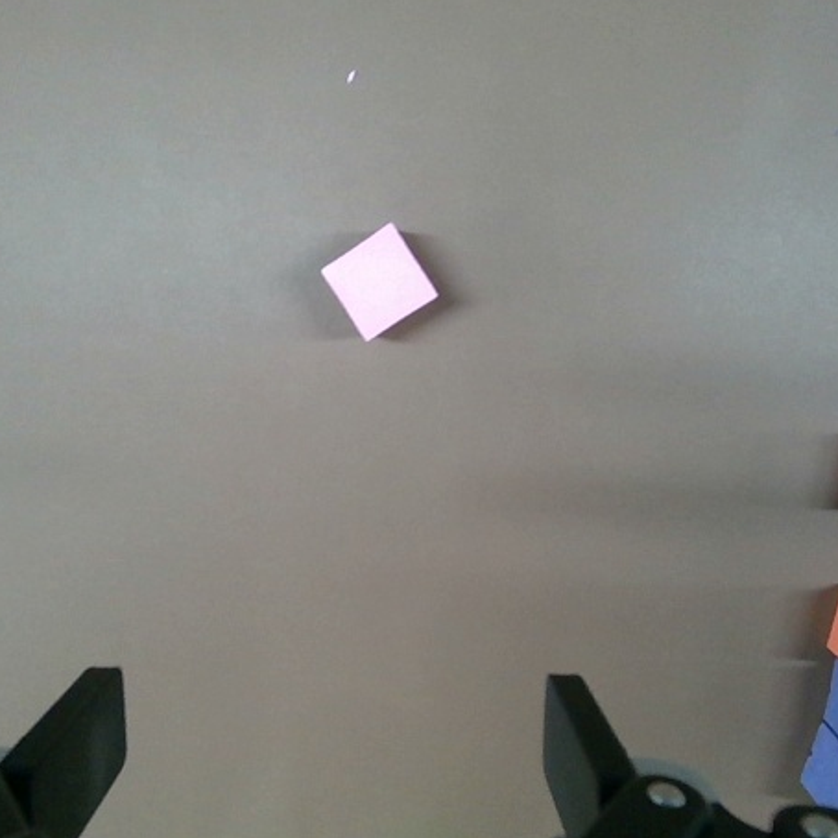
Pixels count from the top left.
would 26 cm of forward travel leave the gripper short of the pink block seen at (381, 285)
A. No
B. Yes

B

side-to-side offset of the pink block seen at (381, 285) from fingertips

right by 10 mm

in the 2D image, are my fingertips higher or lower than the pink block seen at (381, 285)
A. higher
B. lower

B

